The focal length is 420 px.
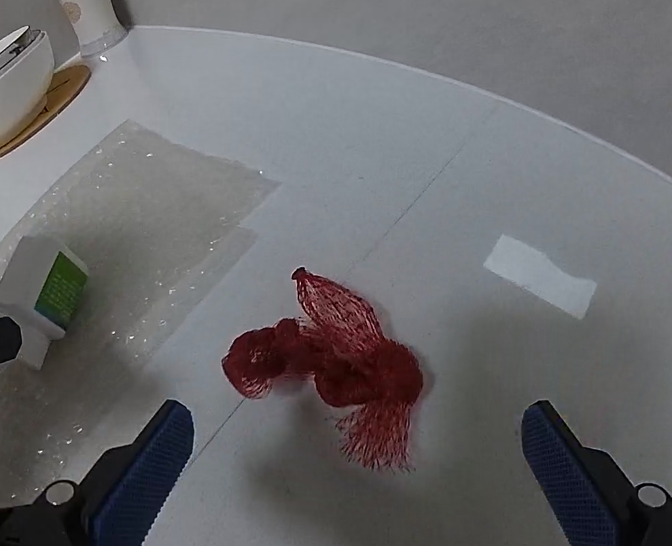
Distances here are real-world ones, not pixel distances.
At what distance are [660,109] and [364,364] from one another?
0.248m

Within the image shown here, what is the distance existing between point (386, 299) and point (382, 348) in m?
0.037

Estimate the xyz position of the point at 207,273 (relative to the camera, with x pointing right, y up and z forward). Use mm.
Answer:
(-69, 0, 218)

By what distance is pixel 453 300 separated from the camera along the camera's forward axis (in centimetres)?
19.3

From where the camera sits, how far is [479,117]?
269mm

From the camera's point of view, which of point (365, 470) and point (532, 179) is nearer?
point (365, 470)

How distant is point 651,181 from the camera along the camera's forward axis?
0.223 m

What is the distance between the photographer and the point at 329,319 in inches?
6.50

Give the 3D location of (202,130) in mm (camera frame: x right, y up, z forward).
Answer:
(-103, 109, 297)

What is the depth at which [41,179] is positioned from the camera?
0.305m

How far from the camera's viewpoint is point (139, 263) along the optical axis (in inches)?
8.98

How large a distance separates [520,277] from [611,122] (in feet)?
0.491

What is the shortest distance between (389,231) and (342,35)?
219mm

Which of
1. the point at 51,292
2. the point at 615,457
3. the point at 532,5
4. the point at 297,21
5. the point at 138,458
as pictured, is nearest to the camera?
the point at 138,458

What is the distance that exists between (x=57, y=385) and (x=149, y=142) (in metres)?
0.198

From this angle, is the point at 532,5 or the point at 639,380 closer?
the point at 639,380

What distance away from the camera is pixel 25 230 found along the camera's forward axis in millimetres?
268

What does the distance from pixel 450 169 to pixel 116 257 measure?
0.693 ft

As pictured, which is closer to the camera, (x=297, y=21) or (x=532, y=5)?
(x=532, y=5)

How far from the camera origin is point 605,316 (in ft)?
0.581

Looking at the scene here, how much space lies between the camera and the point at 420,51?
295 millimetres

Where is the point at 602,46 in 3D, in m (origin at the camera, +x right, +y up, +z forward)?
(0.165, 0.146, 0.197)

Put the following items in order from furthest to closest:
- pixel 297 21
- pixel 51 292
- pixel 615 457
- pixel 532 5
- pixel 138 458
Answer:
pixel 297 21 → pixel 532 5 → pixel 51 292 → pixel 615 457 → pixel 138 458
